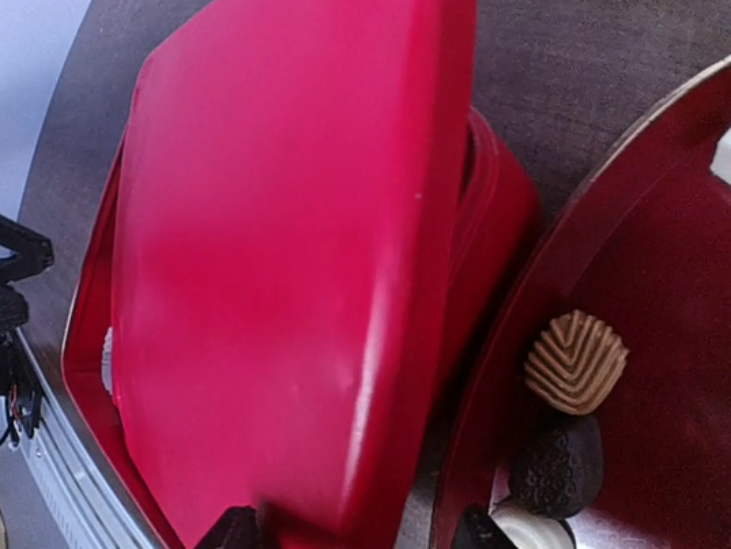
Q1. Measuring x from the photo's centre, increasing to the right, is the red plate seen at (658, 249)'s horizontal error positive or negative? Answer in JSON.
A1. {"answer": "positive"}

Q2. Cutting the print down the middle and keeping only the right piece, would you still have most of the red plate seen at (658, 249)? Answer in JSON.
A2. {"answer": "yes"}

